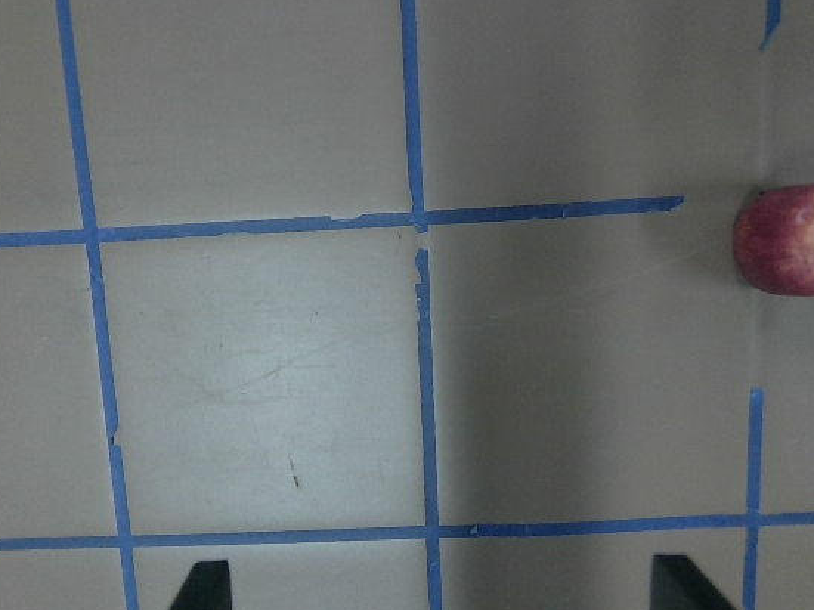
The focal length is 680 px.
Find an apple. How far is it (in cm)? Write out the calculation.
Position in the image: (795, 231)
Opposite edges: (792, 186), (792, 294)
Apparent size = 294 - 186 = 108 px
Physical size ≈ 6.9 cm
Depth = focal length * physical size / apparent size = 680 * 6.9 / 108 = 43.4 cm
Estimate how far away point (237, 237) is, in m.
0.495
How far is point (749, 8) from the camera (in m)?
0.455
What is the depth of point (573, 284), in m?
0.490
